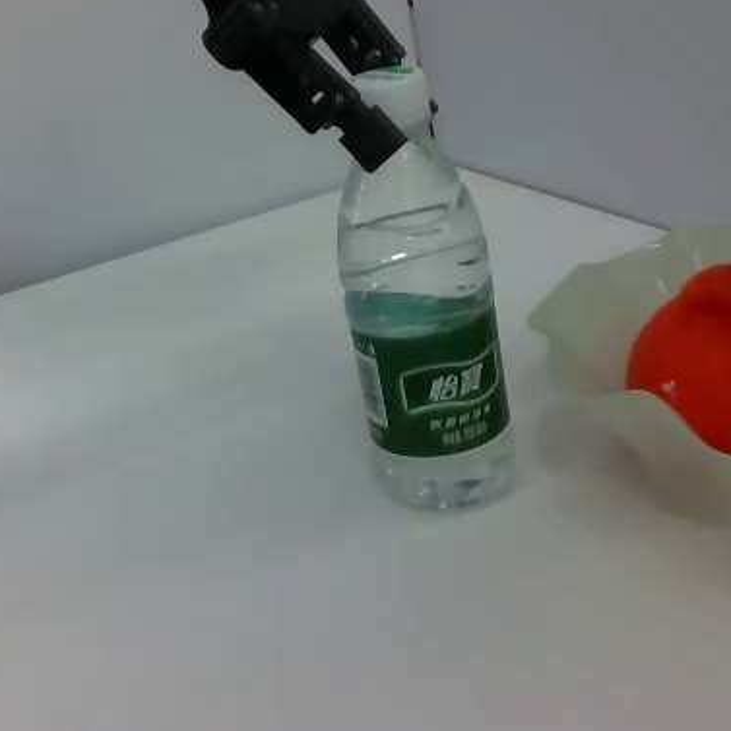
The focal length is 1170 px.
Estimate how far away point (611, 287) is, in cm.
55.0
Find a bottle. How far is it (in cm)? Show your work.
Location: (412, 247)
Edges: (384, 71), (451, 508)
Apparent span = sqrt((451 - 384)^2 + (508 - 71)^2) = 442 px
Real span: about 18.2 cm
Distance = focal length * real span / apparent span = 1170 * 18.2 / 442 = 48.2 cm
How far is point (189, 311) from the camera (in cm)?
78.8
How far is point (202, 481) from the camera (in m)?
0.561
